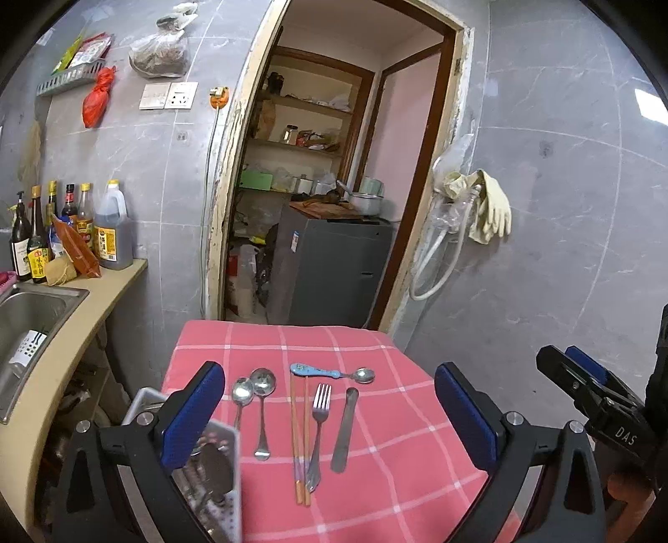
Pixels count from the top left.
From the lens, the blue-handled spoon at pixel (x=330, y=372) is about 17.0 inches away.
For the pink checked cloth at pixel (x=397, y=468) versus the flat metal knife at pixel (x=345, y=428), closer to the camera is the pink checked cloth.
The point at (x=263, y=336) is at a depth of 18.6 inches.
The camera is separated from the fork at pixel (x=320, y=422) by 13.6 inches.
